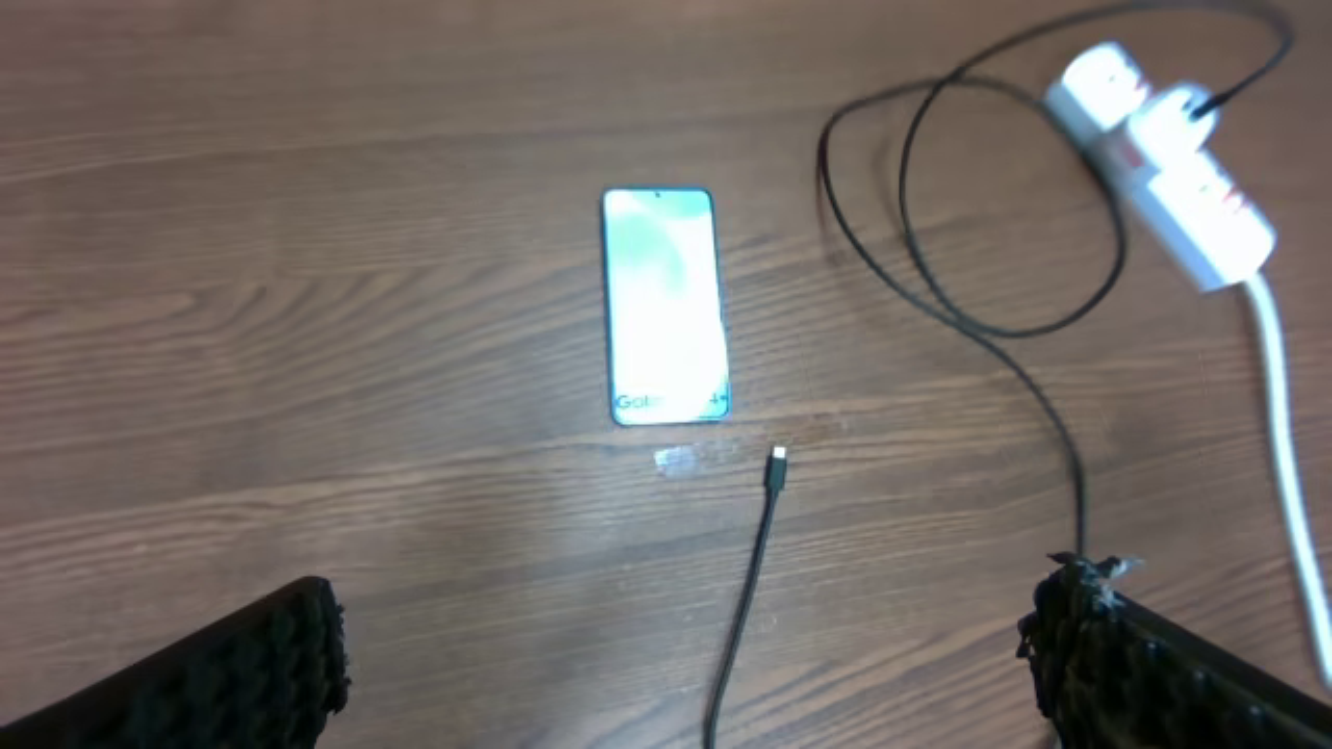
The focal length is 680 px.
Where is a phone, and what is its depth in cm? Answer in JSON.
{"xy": [658, 227], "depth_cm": 45.2}
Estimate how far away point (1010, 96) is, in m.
0.53
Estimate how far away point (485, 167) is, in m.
0.45
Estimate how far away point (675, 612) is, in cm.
41.5
